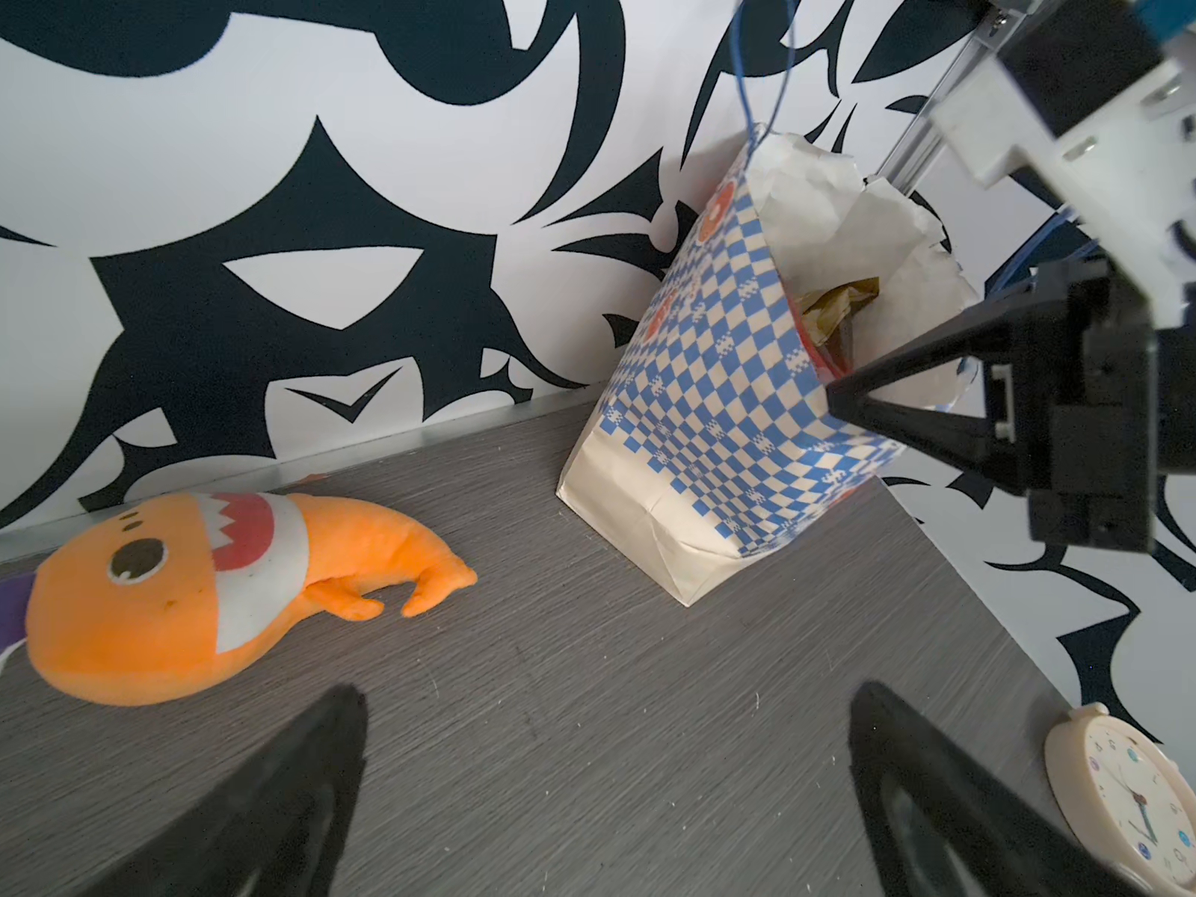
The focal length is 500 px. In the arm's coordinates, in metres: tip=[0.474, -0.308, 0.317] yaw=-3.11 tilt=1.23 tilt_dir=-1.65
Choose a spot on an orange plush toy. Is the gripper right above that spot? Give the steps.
Orange plush toy: pixel (177, 590)
Where the gripper would land: (451, 857)
Error right in the picture ~ -0.163 m
Error up in the picture ~ 0.089 m
Picture right, in the arm's axes = (cos(yaw), sin(yaw)) = (cos(-3.11), sin(-3.11)) = (-1.000, -0.032)
Picture up, in the arm's axes = (-sin(yaw), cos(yaw)) = (0.032, -1.000)
Move = error right * picture right + error up * picture up = -0.163 * (-1.000, -0.032) + 0.089 * (0.032, -1.000) = (0.166, -0.084) m
New position = tip + move = (0.474, -0.308) + (0.166, -0.084) = (0.640, -0.392) m
Length of the move = sqrt(0.166**2 + (-0.084)**2) = 0.186 m
Lined up (within 0.02 m)? 0.186 >= 0.02, so no
